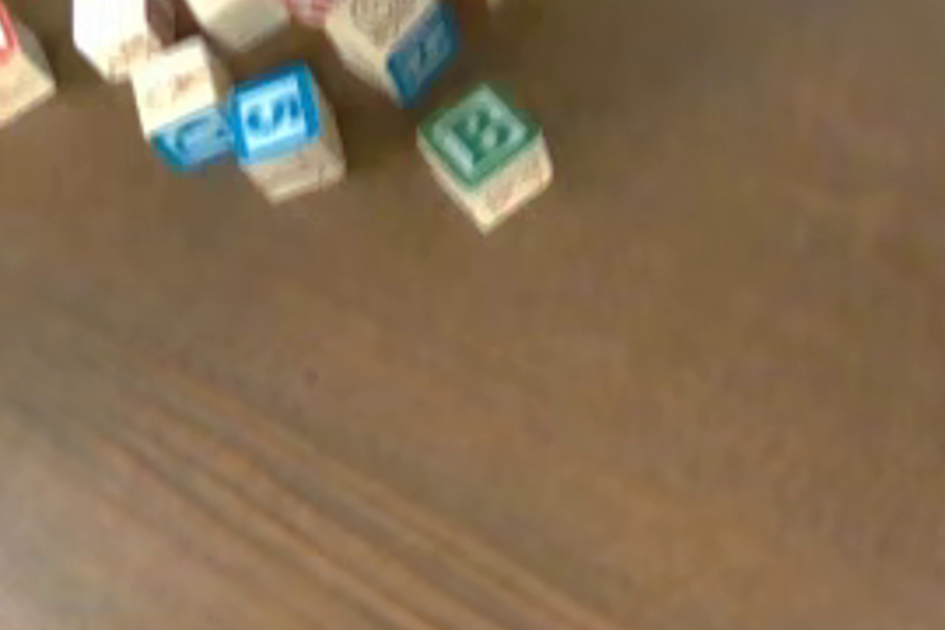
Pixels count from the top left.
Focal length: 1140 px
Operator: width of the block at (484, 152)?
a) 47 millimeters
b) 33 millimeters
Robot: b) 33 millimeters
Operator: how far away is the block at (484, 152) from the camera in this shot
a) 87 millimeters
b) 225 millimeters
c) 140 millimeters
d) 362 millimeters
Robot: d) 362 millimeters
